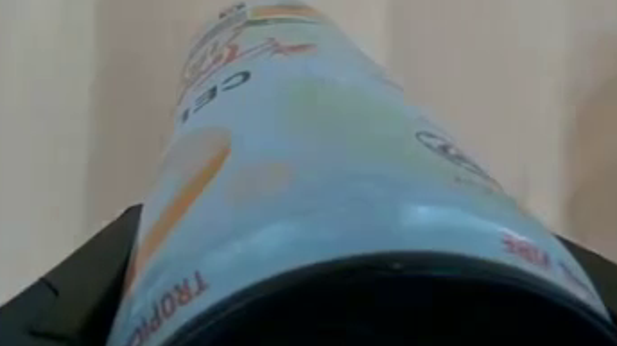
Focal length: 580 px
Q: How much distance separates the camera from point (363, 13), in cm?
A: approximately 28.8 cm
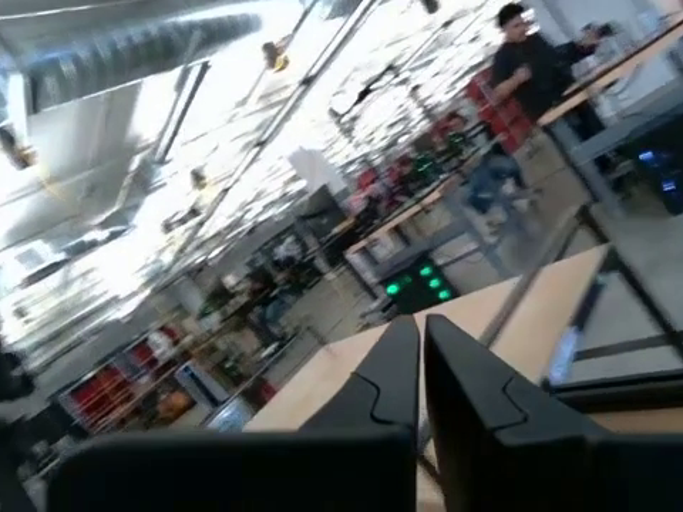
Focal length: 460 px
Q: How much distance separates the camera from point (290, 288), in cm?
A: approximately 478.2 cm
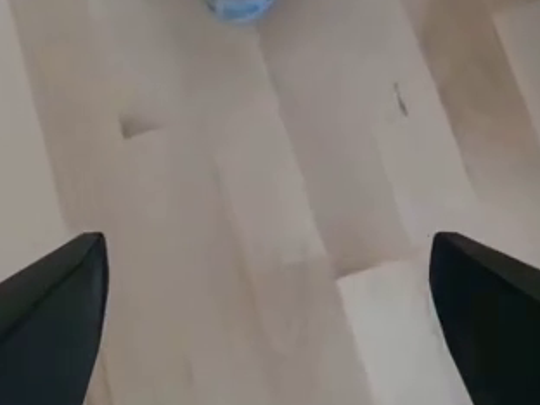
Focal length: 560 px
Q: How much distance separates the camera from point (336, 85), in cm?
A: approximately 33.9 cm
